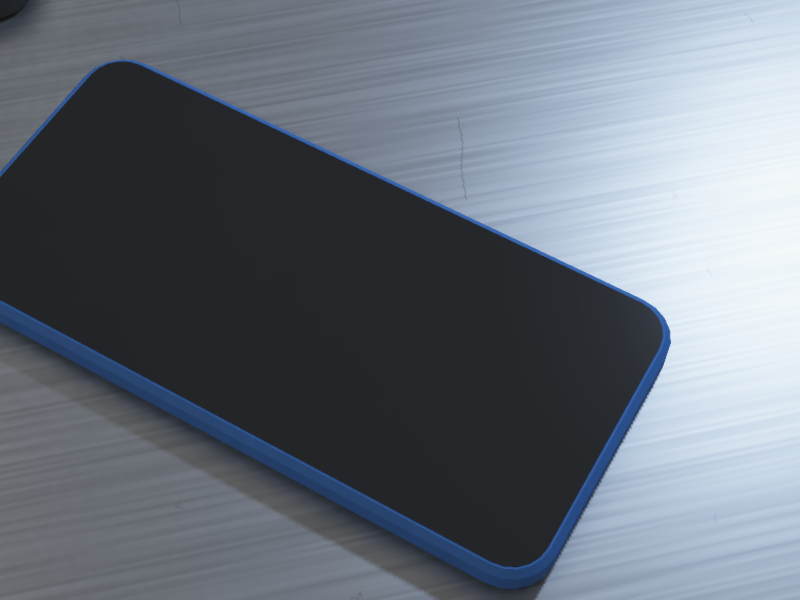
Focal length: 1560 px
How far into the scene is the phone at pixel (324,319), counting from the camera? A rough figure will do. Answer in a sentence.
The phone at pixel (324,319) is at a depth of 336 millimetres.
So how far is pixel (696,559) from the phone at pixel (324,319)? A rough figure will do. Answer in a sentence.
Between pixel (696,559) and the phone at pixel (324,319), the distance is 93 millimetres.
distance camera pixel (696,559)
A rough figure will do. Answer in a sentence.
The camera sees pixel (696,559) at a depth of 317 millimetres.
How far back from the lens is pixel (567,305)? A rough figure will do. Answer in a sentence.
Along the camera's viewing axis, pixel (567,305) is 339 millimetres out.
what's the real distance pixel (629,423) to pixel (305,478)
A rough figure will do. Answer in a sentence.
As the crow flies, pixel (629,423) to pixel (305,478) is 69 millimetres.
How far do you reckon pixel (567,305) is from pixel (132,482)? A rough figure will do. Answer in a sentence.
Between pixel (567,305) and pixel (132,482), the distance is 101 millimetres.
Estimate the distance from the camera to pixel (110,153). A rough figure will do. Answer in a sentence.
The estimated depth of pixel (110,153) from the camera is 359 millimetres.
